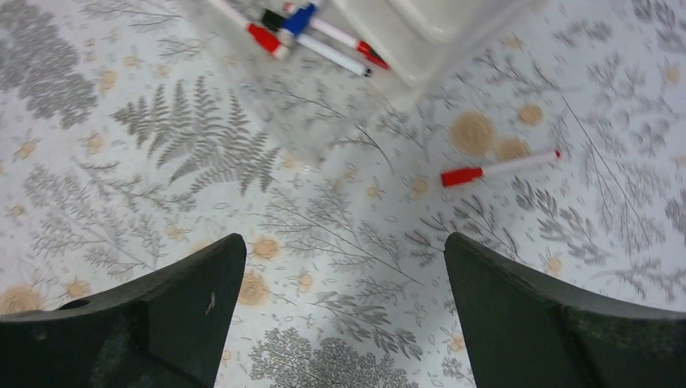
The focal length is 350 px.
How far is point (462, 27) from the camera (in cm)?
17.5
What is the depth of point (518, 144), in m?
0.311
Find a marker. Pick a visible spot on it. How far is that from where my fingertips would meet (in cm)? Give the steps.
Where the fingertips would meet: pixel (344, 241), depth ~ 14.9 cm
Marker: pixel (458, 177), depth ~ 30.5 cm
Forward = object depth - fingertip depth = 30.5 - 14.9 = 15.6 cm
Right of the fingertips ~ 9.8 cm
Down from the fingertips ~ -3.6 cm
Distance = sqrt(forward**2 + right**2 + down**2) = sqrt(15.6**2 + 9.8**2 + (-3.6)**2) = 18.8 cm
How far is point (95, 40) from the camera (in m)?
0.316
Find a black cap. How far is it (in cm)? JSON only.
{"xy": [273, 19], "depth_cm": 29.5}
